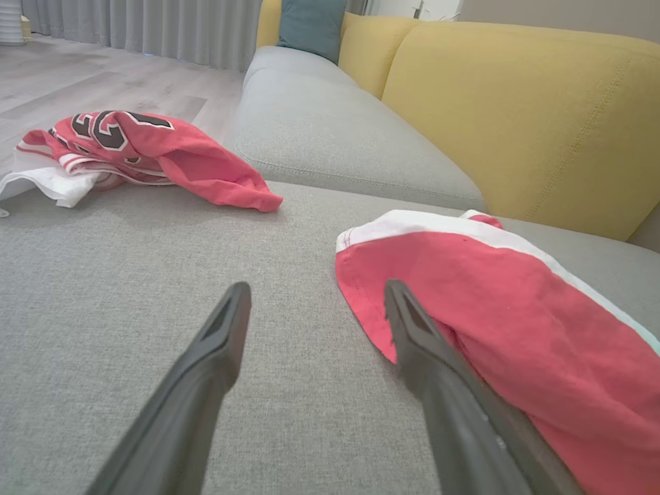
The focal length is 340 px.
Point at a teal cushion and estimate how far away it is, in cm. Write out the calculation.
Location: (312, 27)
Endpoints: (280, 23), (340, 32)
Apparent size = √((340 - 280)² + (32 - 23)²) = 61 px
Actual size ≈ 44.1 cm
Distance from the camera = focal length · actual size / apparent size = 340 · 44.1 / 61 = 245.8 cm
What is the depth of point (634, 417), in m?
0.165
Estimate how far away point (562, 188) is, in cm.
63.4
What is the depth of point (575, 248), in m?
0.454
